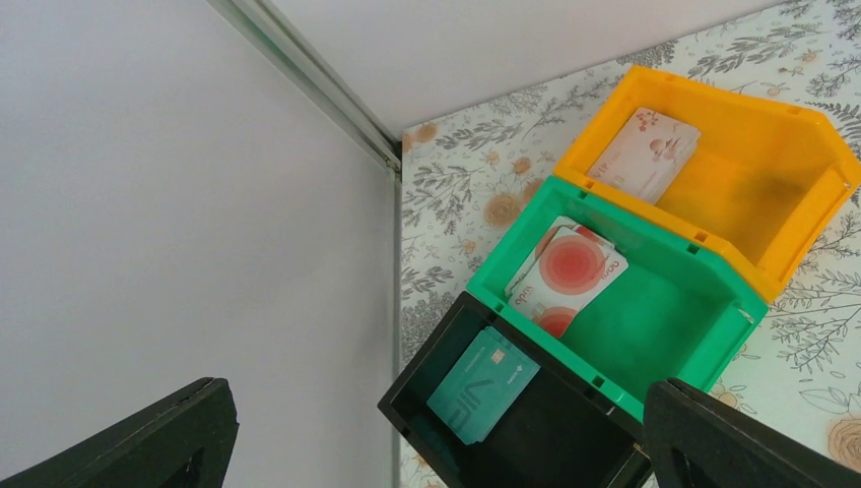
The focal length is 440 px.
Only counting the approach direction, the orange bin at column 760, row 188 is forward of the fingertip plane by 28.1 cm.
The horizontal offset in the image from the tool tip to the orange bin at column 760, row 188 is 26.9 cm right.
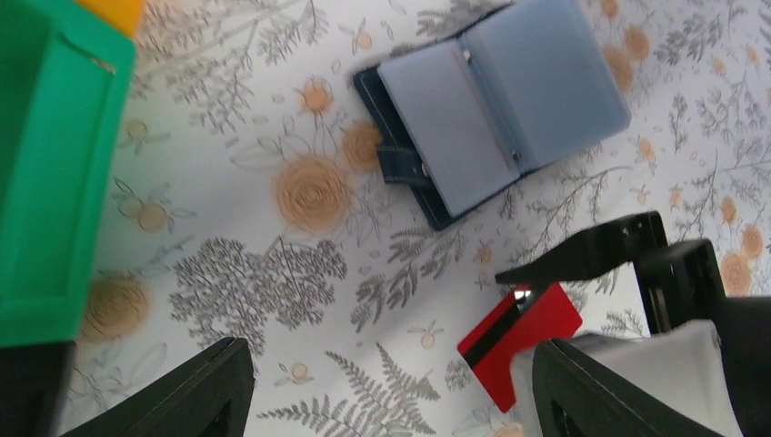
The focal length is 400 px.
Only counting the approach direction, the red credit card at column 509, row 331 is forward of the fingertip plane by 12.1 cm.
The horizontal offset in the image from the tool tip to the red credit card at column 509, row 331 is 7.3 cm right.
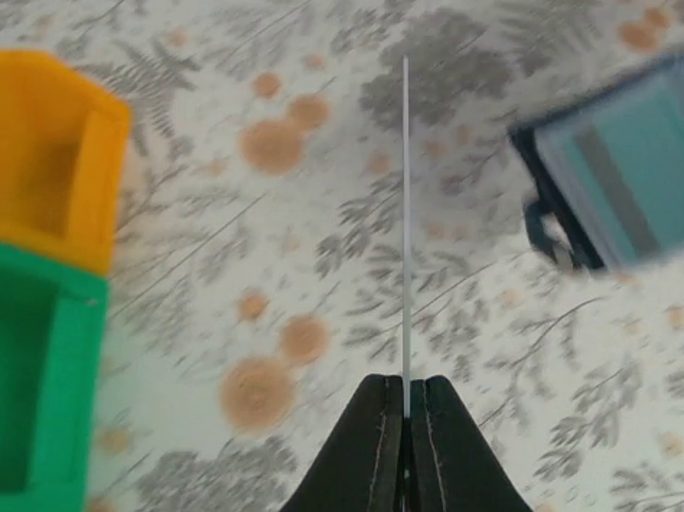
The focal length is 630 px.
Only counting the approach direction, the orange bin at column 35, row 127 is forward of the fingertip plane by 30.0 cm.
The horizontal offset in the image from the tool tip to the orange bin at column 35, row 127 is 23.7 cm left.
